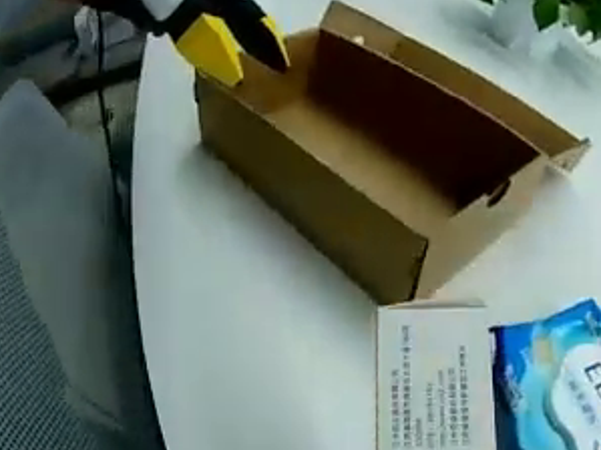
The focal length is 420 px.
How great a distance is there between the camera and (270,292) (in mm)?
317

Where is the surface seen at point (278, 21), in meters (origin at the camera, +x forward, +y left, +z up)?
(0.712, 0.065, 0.369)

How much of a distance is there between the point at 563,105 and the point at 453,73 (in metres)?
0.207

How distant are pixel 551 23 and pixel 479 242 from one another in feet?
1.531

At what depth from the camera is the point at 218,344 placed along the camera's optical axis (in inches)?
11.41

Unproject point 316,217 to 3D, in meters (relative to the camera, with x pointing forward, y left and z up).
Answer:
(0.322, -0.012, 0.005)

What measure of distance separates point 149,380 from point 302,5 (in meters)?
0.747

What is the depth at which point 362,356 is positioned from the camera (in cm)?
27.8

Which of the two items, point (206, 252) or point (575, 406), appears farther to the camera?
point (206, 252)

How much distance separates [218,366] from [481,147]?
0.913 ft

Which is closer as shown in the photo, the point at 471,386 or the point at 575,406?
the point at 471,386

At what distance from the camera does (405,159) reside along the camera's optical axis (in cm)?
42.0

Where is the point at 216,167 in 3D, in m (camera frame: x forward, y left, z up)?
(0.420, 0.087, 0.059)

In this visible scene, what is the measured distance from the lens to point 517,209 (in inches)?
12.88

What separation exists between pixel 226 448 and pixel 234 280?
5.06 inches

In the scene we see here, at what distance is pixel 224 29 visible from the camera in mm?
239

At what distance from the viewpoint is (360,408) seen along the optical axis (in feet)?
0.826

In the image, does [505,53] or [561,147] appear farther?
[505,53]

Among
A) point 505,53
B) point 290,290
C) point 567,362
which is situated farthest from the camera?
point 505,53

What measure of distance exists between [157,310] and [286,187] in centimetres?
13.7

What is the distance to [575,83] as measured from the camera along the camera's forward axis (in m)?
0.615

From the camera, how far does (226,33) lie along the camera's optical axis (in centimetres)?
23.9

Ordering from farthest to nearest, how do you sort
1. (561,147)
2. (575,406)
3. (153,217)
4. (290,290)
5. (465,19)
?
(465,19) → (561,147) → (153,217) → (290,290) → (575,406)
